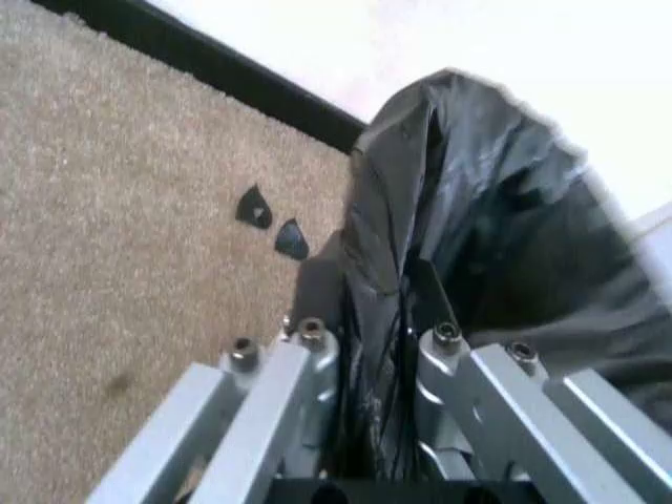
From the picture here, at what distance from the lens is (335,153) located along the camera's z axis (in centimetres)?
54.8

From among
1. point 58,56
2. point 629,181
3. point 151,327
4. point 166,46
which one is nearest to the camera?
point 151,327

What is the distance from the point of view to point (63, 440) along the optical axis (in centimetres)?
24.0

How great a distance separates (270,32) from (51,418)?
369 millimetres

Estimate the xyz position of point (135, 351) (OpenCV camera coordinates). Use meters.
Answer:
(-0.170, 0.062, 0.288)

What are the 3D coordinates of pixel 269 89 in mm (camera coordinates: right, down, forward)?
(-91, -172, 470)

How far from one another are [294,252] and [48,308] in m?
0.24

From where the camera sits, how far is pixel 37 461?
0.751ft

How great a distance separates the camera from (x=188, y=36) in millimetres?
412

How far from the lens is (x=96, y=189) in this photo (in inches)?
12.72

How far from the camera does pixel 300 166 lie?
0.49 metres

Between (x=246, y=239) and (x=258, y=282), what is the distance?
0.04m

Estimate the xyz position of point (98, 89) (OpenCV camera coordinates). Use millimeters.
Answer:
(-258, -135, 365)

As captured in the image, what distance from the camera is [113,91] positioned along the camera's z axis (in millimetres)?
373

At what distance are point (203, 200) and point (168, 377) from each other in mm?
157

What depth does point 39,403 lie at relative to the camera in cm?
24.1

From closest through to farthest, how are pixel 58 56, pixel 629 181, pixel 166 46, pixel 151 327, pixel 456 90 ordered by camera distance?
pixel 456 90
pixel 151 327
pixel 58 56
pixel 166 46
pixel 629 181

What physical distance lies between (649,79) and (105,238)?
0.77 meters

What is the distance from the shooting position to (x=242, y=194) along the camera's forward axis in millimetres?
419

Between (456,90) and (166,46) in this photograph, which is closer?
(456,90)

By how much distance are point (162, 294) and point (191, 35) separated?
248mm

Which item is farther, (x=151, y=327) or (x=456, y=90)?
(x=151, y=327)

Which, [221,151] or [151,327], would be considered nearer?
[151,327]
